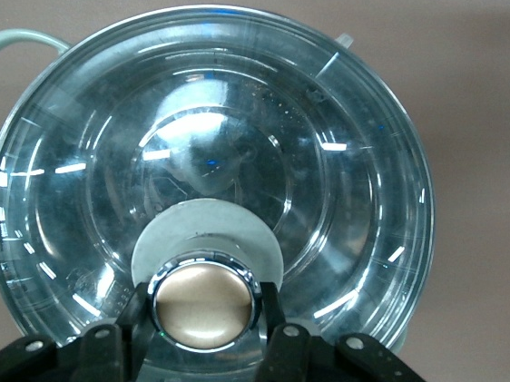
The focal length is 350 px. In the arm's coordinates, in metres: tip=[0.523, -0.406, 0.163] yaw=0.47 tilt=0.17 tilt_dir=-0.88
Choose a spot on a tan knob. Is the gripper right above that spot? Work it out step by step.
Tan knob: pixel (204, 309)
Where the gripper would land: (205, 301)
Error right in the image ≈ 0.001 m
Error up in the image ≈ 0.013 m (measured parallel to the ground, though from here the point appears below the landing spot)
Image right, in the arm's axes = (cos(yaw), sin(yaw)) = (cos(0.47), sin(0.47)) = (0.892, 0.453)
Image up, in the arm's axes = (-sin(yaw), cos(yaw)) = (-0.453, 0.892)
Move = error right × image right + error up × image up = 0.001 × (0.892, 0.453) + 0.013 × (-0.453, 0.892) = (-0.005, 0.012) m
Target = tip + move = (0.523, -0.406) + (-0.005, 0.012) = (0.518, -0.394) m
Length of the move = √((-0.005)² + 0.012²) = 0.013 m
Lined up (within 0.02 m)? 0.013 < 0.02, so yes
